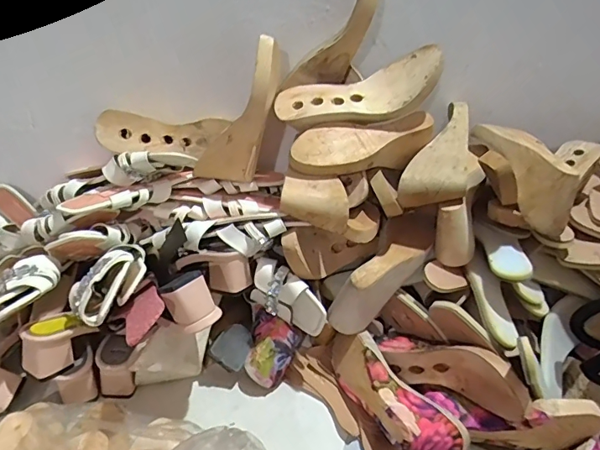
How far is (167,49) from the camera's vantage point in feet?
2.469

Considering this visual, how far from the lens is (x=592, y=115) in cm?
91.8

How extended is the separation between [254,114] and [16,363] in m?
0.456

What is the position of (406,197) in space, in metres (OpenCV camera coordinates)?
(0.149, -0.038, 0.653)

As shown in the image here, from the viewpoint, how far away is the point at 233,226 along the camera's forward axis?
25.42 inches

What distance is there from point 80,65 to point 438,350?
70.3 centimetres

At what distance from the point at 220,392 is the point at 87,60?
563mm

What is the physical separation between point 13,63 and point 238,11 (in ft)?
1.194

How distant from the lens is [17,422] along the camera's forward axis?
492 millimetres

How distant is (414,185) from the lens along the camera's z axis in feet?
2.150

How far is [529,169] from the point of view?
0.686 meters

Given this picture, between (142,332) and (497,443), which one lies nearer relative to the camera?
(142,332)

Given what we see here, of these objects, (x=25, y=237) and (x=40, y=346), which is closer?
(x=40, y=346)

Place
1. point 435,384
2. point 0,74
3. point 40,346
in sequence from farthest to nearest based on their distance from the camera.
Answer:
point 0,74
point 435,384
point 40,346

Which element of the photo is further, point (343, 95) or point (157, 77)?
point (157, 77)

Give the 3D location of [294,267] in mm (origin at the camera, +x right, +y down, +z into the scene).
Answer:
(-7, 58, 640)

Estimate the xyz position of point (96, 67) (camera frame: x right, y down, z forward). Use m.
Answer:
(-0.332, -0.256, 0.762)

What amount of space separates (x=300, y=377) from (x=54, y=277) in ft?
1.212

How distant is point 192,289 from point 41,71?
46.7 centimetres

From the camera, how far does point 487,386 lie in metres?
0.614

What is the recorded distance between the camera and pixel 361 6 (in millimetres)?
638

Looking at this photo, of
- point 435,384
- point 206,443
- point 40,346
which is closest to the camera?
point 206,443

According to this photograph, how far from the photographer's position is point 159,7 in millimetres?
729
